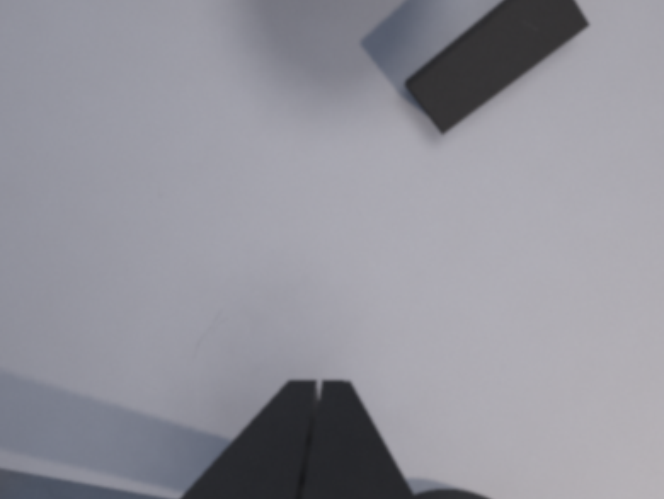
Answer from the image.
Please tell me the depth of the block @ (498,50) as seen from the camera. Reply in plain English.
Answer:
I'd say 21.0 cm.
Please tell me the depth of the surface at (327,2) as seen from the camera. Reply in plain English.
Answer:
I'd say 22.5 cm.
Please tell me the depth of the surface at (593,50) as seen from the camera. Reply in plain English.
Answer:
I'd say 21.8 cm.
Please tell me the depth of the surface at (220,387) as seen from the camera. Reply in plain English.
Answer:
I'd say 34.3 cm.
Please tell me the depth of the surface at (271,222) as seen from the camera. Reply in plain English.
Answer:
I'd say 27.9 cm.
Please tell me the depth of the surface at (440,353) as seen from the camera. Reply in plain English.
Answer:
I'd say 30.5 cm.
